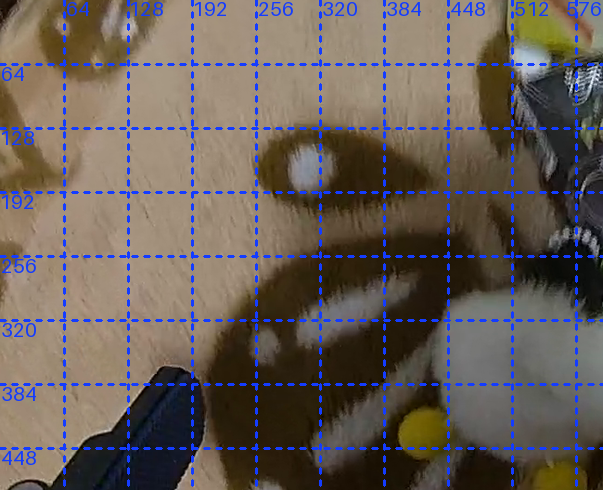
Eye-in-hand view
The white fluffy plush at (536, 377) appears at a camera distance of 13.2cm.
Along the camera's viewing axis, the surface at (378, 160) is 19.7cm out.
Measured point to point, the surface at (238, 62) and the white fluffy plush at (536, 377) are 17.0cm apart.
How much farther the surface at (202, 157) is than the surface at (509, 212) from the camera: 4.0cm.
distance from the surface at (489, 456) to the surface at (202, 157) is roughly 15.0cm
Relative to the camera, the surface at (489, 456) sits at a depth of 16.5cm.
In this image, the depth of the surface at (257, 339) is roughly 19.2cm.
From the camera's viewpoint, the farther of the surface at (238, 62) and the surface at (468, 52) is the surface at (238, 62).
